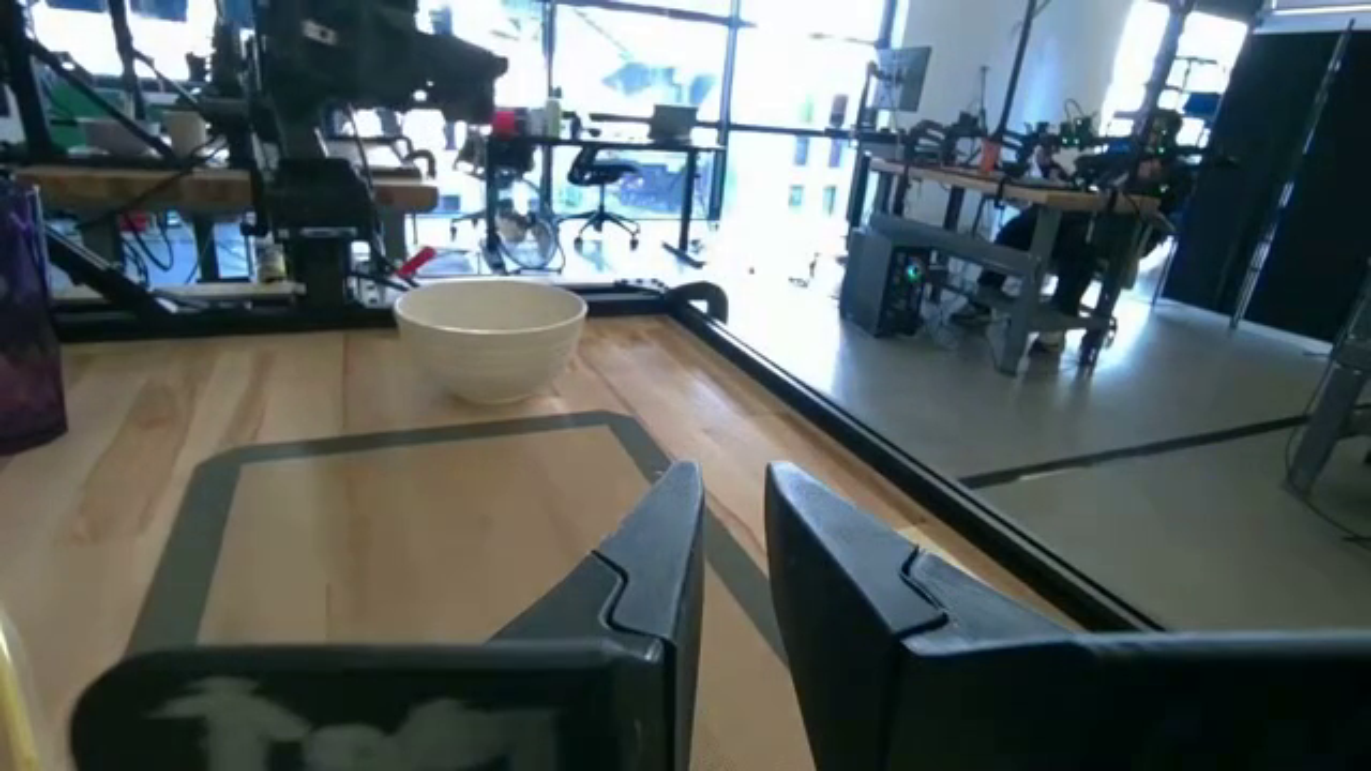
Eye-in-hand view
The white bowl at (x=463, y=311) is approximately 0.130 m in width.
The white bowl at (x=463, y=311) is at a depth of 0.621 m.
